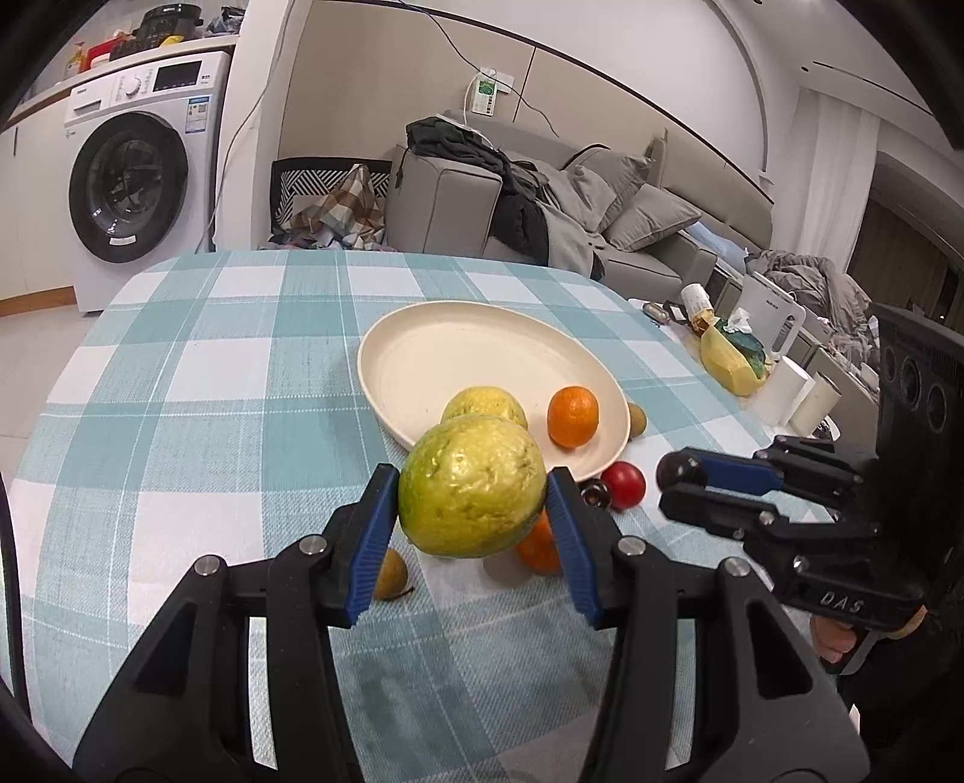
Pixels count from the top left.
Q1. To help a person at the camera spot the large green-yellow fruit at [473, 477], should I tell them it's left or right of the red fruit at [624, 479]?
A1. left

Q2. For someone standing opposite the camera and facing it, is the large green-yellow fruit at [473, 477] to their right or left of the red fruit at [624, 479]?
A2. right

